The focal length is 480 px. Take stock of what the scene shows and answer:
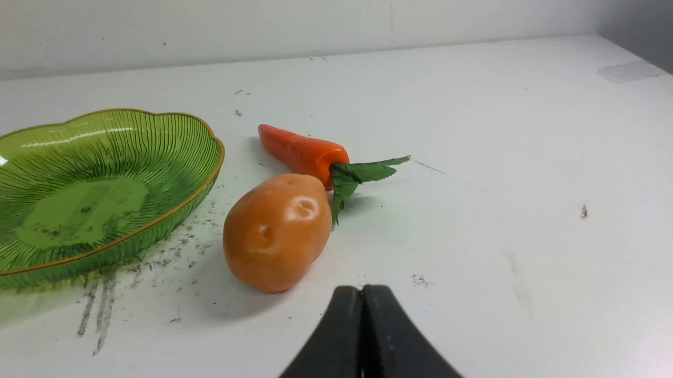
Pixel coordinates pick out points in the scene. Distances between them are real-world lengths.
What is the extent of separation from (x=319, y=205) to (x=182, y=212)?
0.109 metres

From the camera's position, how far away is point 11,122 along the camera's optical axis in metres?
0.591

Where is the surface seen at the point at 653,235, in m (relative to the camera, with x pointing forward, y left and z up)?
(0.349, -0.223, -0.028)

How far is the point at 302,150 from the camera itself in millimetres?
416

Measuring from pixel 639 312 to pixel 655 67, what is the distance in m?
0.456

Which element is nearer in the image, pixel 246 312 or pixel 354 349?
pixel 354 349

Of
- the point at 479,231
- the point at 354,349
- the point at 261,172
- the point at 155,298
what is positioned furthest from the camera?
the point at 261,172

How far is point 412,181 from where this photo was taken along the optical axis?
0.427 meters

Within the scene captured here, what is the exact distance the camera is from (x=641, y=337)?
27.6cm

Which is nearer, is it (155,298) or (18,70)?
(155,298)

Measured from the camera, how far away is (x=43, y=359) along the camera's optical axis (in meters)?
0.289

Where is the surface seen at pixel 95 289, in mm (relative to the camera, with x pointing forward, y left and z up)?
(338, 177, -65)

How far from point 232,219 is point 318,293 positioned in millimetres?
76

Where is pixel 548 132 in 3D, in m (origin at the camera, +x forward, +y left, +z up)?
(0.487, -0.205, 0.066)

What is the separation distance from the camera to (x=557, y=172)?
426mm

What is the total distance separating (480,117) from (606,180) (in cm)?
15.6

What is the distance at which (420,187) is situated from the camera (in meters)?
0.419

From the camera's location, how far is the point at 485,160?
0.451 meters

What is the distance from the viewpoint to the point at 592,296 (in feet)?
0.999

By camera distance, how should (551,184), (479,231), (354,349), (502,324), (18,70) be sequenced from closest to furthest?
(354,349) < (502,324) < (479,231) < (551,184) < (18,70)

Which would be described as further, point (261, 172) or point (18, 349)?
point (261, 172)

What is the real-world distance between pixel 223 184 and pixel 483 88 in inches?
13.52

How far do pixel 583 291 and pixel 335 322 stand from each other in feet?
0.872
